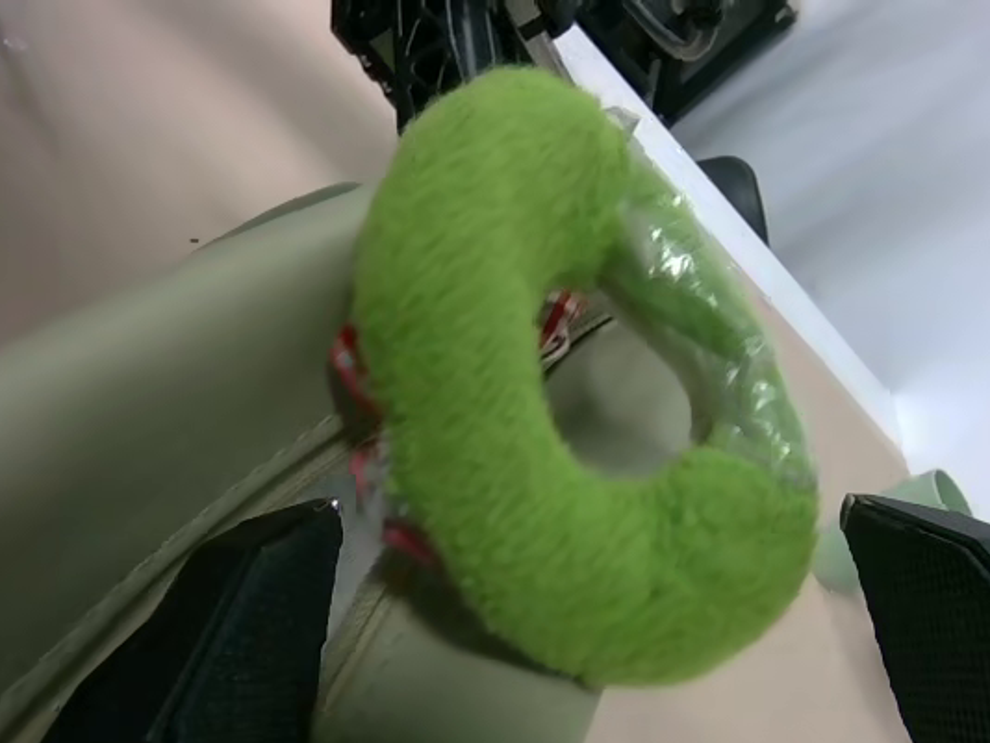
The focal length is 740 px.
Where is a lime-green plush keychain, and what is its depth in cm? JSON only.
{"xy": [516, 195], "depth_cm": 8.6}
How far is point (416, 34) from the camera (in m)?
0.163
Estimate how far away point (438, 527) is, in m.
0.084
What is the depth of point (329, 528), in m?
0.091
